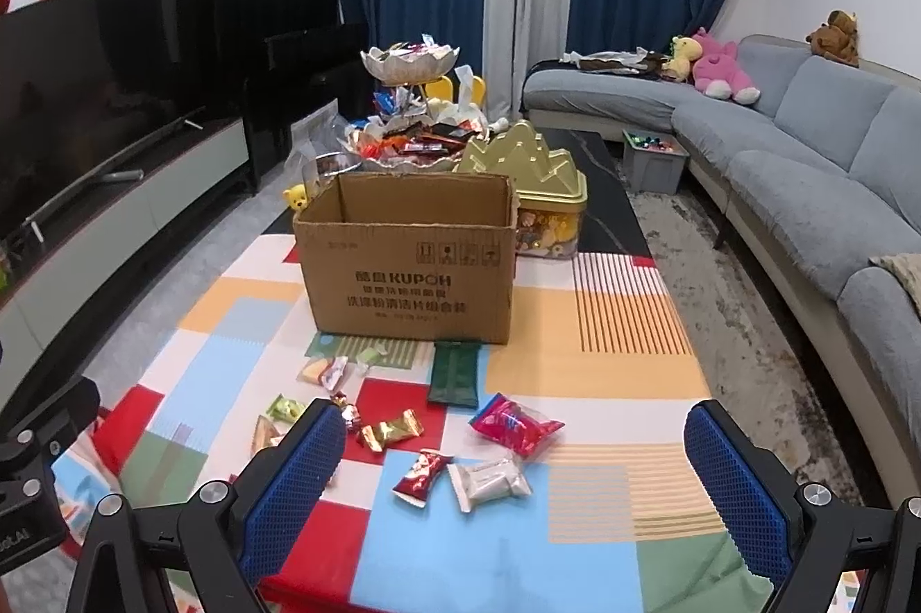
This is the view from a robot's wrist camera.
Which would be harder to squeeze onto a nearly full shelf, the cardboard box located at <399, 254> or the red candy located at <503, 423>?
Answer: The cardboard box.
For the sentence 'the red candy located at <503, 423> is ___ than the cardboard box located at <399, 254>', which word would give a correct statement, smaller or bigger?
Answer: Smaller.
